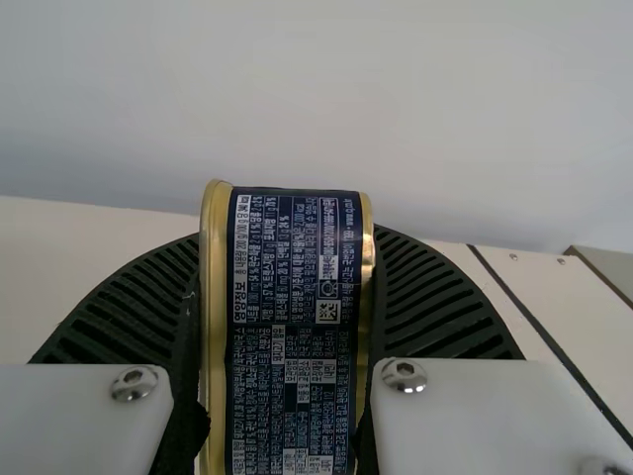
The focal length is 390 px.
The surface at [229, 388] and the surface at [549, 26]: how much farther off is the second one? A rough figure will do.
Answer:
306 mm.
